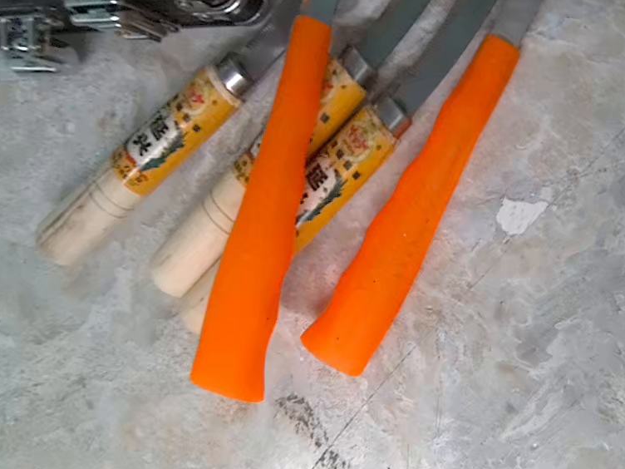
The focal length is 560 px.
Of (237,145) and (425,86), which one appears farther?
(237,145)

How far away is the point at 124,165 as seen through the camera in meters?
0.276

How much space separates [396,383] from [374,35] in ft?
0.458

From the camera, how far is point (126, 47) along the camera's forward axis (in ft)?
0.985

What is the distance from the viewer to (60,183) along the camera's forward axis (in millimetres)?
322

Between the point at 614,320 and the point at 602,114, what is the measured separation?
0.076 m

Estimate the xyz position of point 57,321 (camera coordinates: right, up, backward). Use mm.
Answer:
(-140, -48, -331)

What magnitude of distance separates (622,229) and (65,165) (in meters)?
0.274

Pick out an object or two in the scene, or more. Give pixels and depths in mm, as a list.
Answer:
- top orange handle (260, 228): 228 mm

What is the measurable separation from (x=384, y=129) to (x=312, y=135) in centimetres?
2.9

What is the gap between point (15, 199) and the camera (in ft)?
1.101

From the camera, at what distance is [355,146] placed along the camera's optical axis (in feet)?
0.765

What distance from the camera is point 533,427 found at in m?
0.230

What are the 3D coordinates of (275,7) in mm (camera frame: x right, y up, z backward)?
(-14, 89, -264)

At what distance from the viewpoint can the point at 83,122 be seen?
1.028 ft

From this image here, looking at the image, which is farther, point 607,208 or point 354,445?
point 354,445

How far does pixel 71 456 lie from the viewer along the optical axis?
33.5 cm

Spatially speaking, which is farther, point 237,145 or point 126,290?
point 126,290
